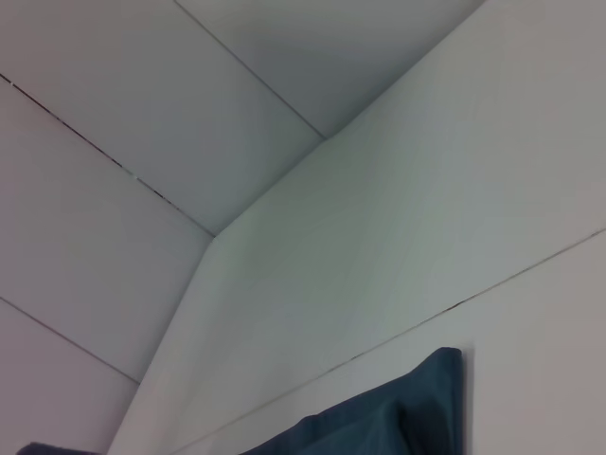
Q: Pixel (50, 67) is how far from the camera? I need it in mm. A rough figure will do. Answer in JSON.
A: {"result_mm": 999}
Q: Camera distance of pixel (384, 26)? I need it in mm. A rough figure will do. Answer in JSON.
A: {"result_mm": 889}
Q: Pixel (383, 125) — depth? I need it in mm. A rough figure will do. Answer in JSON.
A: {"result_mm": 856}
